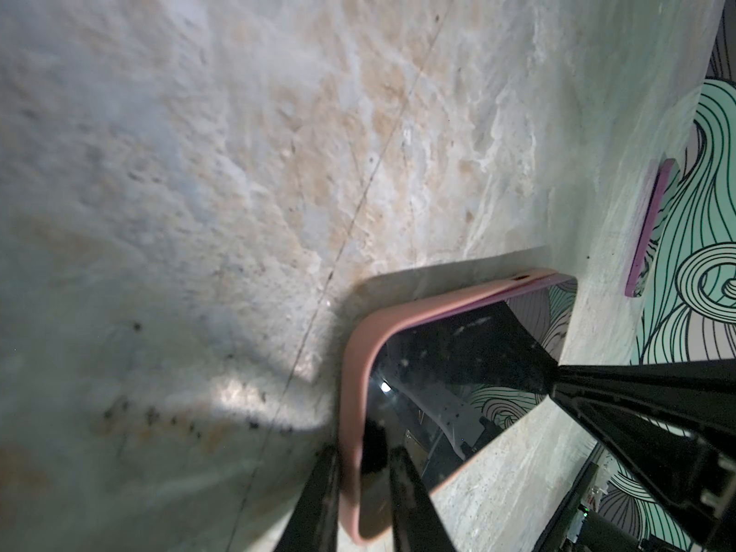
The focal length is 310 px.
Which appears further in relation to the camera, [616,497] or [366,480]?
[616,497]

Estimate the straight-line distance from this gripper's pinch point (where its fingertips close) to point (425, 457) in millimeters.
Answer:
28

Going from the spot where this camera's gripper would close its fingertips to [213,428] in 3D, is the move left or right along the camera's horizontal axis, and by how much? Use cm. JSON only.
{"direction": "left", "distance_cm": 3.2}

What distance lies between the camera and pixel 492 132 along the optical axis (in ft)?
0.39

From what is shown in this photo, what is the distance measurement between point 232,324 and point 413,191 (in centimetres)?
6.3

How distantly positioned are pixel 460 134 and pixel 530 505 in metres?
0.31

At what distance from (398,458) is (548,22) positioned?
0.542 feet

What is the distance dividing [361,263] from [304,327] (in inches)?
0.90

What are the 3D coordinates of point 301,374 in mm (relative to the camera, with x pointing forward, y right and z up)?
(81, -18, -24)

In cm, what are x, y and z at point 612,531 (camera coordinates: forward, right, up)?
(36.0, 28.7, -28.1)

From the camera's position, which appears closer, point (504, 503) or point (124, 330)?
point (124, 330)

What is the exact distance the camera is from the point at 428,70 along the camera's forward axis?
91 millimetres

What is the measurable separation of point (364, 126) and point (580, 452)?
474 millimetres

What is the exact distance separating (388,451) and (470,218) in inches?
3.26

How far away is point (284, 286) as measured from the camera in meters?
0.07

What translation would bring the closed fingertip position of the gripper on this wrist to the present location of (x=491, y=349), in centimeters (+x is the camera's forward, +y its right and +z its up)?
(3.0, 5.1, 2.6)

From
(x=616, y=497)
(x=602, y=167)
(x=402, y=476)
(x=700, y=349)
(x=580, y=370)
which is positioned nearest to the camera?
(x=402, y=476)

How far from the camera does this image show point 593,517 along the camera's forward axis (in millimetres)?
375

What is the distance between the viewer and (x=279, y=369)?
0.251 ft

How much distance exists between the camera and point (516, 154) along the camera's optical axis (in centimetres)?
13.5

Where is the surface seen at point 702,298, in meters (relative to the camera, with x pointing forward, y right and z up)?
(0.505, 0.538, -0.034)

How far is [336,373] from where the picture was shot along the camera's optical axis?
0.294ft

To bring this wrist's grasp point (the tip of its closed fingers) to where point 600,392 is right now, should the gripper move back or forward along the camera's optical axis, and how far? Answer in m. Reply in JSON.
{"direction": "forward", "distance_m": 0.061}

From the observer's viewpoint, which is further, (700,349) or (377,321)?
(700,349)

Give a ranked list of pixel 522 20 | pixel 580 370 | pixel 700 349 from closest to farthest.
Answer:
pixel 522 20
pixel 580 370
pixel 700 349

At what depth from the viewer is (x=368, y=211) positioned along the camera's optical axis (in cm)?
8.6

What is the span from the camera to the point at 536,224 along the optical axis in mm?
163
